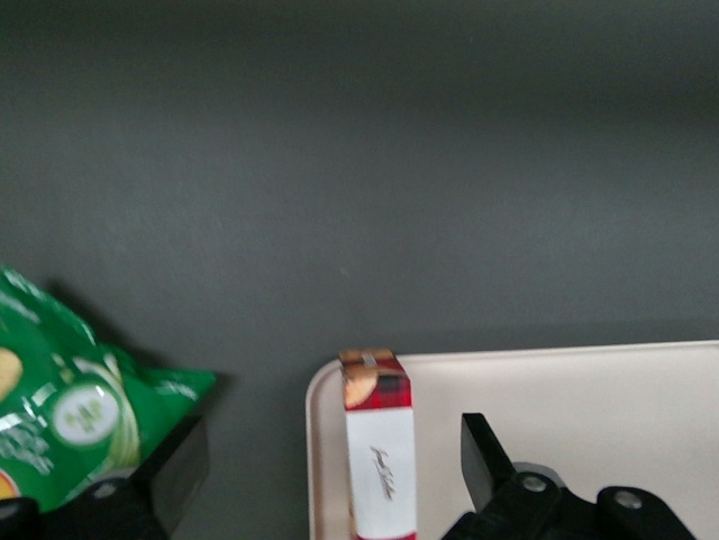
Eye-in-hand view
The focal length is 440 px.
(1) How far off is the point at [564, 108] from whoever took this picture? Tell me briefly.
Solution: The point at [564, 108] is at a depth of 37.9 centimeters.
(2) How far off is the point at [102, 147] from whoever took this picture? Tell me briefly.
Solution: The point at [102, 147] is at a depth of 33.8 centimeters.
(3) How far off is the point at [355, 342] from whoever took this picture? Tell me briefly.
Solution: The point at [355, 342] is at a depth of 35.0 centimeters.
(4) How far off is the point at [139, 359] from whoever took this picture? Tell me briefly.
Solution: The point at [139, 359] is at a depth of 33.6 centimeters.
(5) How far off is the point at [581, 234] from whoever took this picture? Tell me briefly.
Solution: The point at [581, 234] is at a depth of 37.7 centimeters.
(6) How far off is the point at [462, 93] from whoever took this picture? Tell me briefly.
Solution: The point at [462, 93] is at a depth of 36.6 centimeters.
